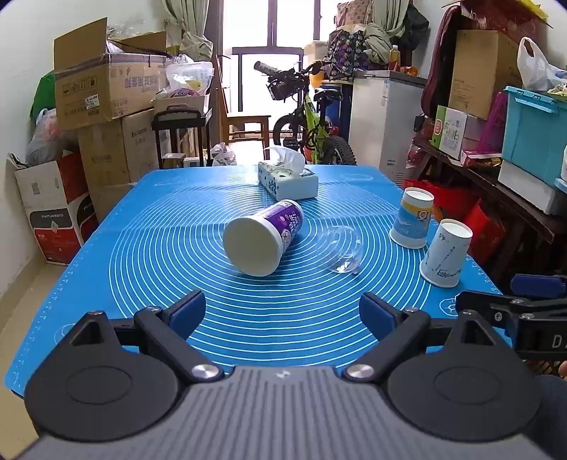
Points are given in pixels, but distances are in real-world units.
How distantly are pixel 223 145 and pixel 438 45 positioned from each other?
1.567 m

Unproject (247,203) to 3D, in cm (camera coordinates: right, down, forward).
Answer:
(-7.2, -5.5, 51.7)

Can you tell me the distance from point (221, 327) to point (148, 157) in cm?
88.6

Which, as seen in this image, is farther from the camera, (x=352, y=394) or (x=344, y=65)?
(x=344, y=65)

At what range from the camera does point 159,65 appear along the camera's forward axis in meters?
0.868

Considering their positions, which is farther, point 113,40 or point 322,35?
point 322,35

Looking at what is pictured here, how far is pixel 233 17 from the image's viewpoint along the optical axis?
2237 mm

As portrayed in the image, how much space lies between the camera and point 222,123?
6.426 feet

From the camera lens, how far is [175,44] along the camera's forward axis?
57.31 inches

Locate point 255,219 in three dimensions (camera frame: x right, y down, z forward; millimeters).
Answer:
(-34, -14, 307)

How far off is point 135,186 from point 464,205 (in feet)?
4.132

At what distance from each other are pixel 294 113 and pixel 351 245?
1.398 metres

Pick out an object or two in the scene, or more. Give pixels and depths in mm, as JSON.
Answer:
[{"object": "purple cup", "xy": [264, 241], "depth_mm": 310}, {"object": "tissue box", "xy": [287, 179], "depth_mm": 504}, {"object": "blue mat", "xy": [142, 248], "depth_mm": 379}]

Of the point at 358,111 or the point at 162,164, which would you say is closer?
the point at 162,164

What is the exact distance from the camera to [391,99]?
4.221ft

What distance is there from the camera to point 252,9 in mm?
2237

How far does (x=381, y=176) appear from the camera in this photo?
27.14 inches

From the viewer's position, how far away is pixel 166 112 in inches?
31.74
